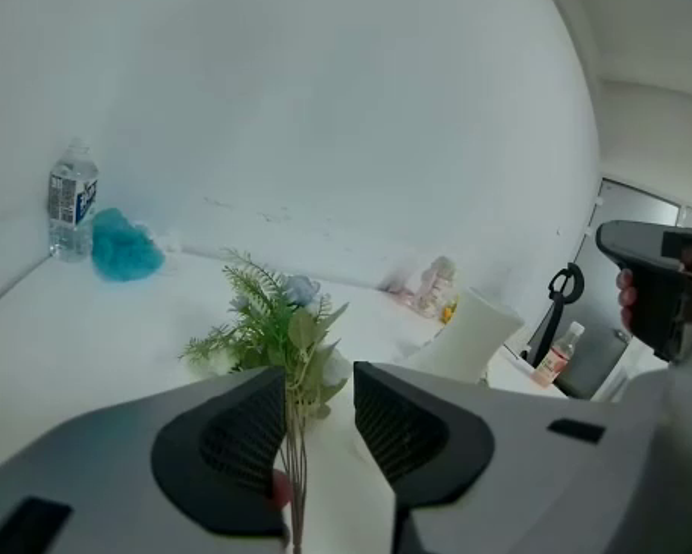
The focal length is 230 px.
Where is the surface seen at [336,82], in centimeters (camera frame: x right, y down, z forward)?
(-1.0, -41.2, 38.8)

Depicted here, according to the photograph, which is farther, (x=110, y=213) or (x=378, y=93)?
(x=378, y=93)

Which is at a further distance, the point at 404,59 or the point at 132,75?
the point at 404,59

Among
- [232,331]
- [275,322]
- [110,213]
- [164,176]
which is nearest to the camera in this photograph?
[275,322]

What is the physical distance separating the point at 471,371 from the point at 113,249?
1.612ft

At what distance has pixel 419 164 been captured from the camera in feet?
1.91

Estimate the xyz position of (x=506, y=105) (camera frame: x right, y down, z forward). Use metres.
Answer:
(0.605, -0.592, 0.621)

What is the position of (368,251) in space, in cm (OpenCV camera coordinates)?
(6.3, -7.3, 65.1)

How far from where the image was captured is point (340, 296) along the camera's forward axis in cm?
57.6

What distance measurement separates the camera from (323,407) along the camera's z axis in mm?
247

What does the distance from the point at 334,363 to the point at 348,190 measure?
1.393ft

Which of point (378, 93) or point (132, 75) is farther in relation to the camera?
point (378, 93)

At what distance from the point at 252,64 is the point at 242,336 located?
0.48 metres

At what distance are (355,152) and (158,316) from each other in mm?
510

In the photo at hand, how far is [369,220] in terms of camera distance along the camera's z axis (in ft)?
1.98

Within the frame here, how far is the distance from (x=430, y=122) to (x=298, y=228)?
462 mm

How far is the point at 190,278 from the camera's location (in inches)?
14.30

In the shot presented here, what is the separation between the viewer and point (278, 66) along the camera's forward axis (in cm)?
32.6

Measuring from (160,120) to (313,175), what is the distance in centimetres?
33.8

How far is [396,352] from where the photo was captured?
1.480ft

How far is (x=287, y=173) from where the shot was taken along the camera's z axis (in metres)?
0.45

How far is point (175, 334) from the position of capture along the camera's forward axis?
25.1 centimetres

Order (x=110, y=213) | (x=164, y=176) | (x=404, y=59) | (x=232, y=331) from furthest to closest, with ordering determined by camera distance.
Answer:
(x=404, y=59) → (x=164, y=176) → (x=110, y=213) → (x=232, y=331)
